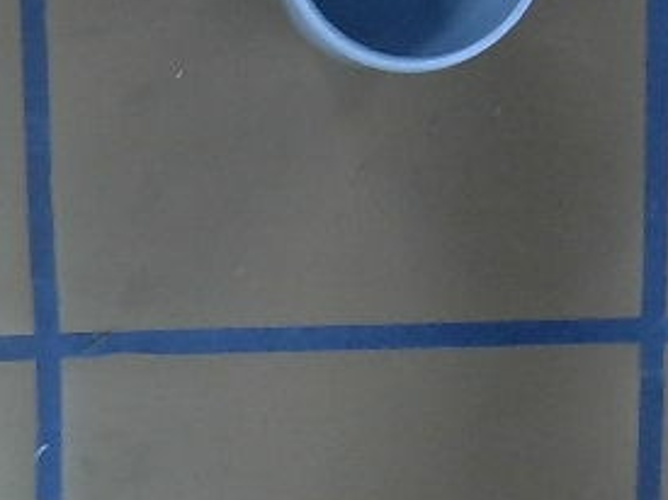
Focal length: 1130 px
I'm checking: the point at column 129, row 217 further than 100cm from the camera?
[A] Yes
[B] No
[B]
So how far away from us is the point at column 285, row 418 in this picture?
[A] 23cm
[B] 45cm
[B]
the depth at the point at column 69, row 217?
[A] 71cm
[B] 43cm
[B]
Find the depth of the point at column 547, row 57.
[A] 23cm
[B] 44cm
[B]
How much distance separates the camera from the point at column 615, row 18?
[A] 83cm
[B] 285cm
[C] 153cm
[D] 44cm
[D]
